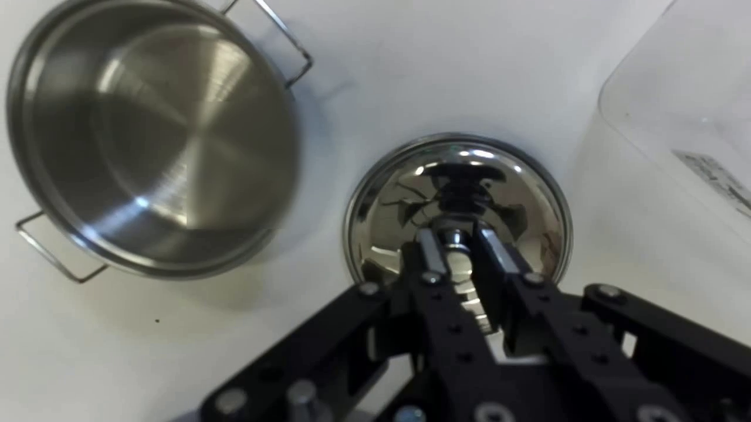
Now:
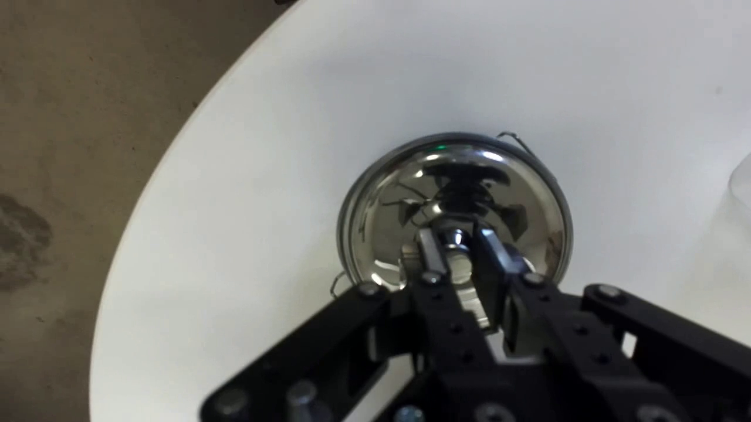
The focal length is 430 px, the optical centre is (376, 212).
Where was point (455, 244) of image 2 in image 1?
moved
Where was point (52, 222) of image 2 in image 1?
out of view
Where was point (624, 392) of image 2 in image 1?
on the gripper
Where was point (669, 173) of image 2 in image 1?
[519, 84]
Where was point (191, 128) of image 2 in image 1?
out of view
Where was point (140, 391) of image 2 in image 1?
out of view
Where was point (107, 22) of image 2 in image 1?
out of view
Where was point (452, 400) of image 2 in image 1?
on the gripper
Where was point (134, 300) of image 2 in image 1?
out of view
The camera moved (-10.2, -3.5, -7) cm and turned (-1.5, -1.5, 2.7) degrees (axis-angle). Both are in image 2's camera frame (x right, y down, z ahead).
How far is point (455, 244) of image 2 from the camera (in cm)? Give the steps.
Same point in image 1: it moved, so can't triangulate
Depth by eye ≈ 16.8 cm
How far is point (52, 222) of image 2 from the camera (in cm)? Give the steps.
Same point in image 1: out of view, so can't triangulate
Depth by eye ≈ 112.3 cm
